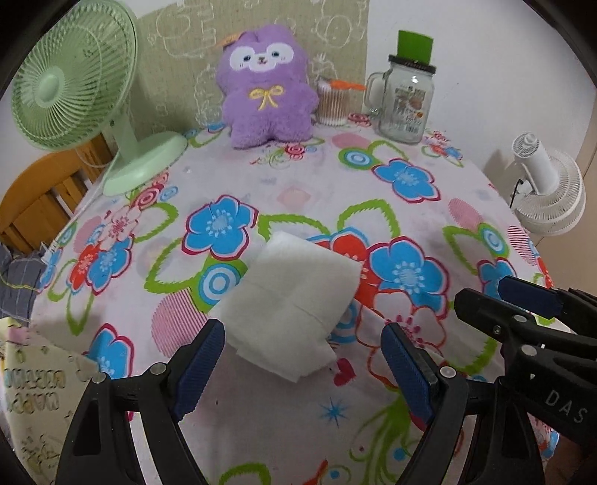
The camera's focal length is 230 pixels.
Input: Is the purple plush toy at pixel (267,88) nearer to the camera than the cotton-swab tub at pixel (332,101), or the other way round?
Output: Pretty sure it's the purple plush toy.
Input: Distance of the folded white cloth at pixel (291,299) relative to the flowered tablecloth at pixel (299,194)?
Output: Estimated: 0.126 m.
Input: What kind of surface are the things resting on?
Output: A table-like surface with a floral cover
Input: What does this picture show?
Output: Black gripper arms reach toward a folded white cloth on a flower-patterned covering, with a purple plush toy, a glass jar with a green lid, a small tub and two fans around it.
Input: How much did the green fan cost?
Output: Can't tell from the photo
